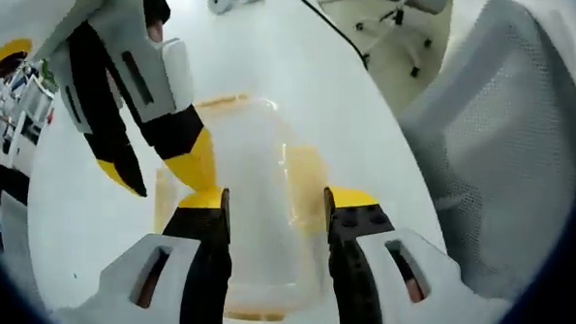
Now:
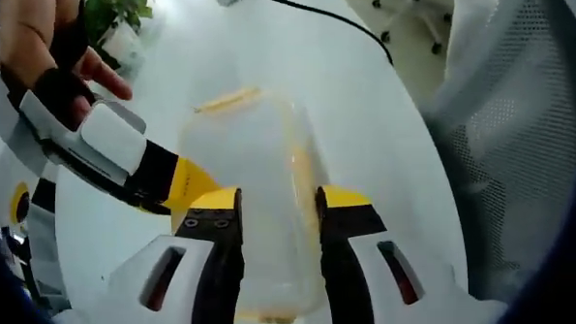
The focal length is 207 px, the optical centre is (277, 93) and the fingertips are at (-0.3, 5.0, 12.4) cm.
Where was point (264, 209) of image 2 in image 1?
[252, 209]
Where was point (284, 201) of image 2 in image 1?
[271, 202]
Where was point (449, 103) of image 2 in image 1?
[428, 111]
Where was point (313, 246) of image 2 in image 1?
[305, 247]
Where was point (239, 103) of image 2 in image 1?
[227, 106]
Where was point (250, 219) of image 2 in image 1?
[237, 219]
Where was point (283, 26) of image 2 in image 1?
[273, 39]
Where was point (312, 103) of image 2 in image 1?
[298, 111]
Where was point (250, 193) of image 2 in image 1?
[237, 194]
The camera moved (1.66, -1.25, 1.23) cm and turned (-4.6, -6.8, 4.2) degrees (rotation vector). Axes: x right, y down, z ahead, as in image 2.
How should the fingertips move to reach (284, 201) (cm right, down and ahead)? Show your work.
In image 1: (271, 202)
Lens distortion: small
Corrected for the turn = (271, 202) rotated by (4.6, 6.8, -4.2) degrees = (303, 181)
Shift in y = 181 - 201 = -20 px
Pixels from centre = 181 - 93 = 88 px
Depth = (focal length * move down - pixels from centre * move ahead) / shift = (207 * (-1.25) - 88 * 1.23) / (-20) = (-258.75 - 108.24) / (-20) = -366.99 / (-20) = 18.3 cm
Right of the camera: about 0.6 cm
Down from the camera: about 10.6 cm
From the fingertips = (right, down, depth) - fingertips = (0.6, 10.6, 18.3) - (-0.3, 5.0, 12.4) = (0.9, 5.6, 5.9) cm
Between the fingers? no
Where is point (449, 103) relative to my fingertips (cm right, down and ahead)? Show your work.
In image 1: (428, 111)
Lens distortion: too large to triangulate
Depth by eye: about 14.7 cm
Right of the camera: about 16.6 cm
Down from the camera: about 1.0 cm
From the fingertips = (right, down, depth) - fingertips = (16.6, 1.0, 14.7) - (-0.3, 5.0, 12.4) = (16.9, -4.0, 2.3) cm
Between the fingers? no
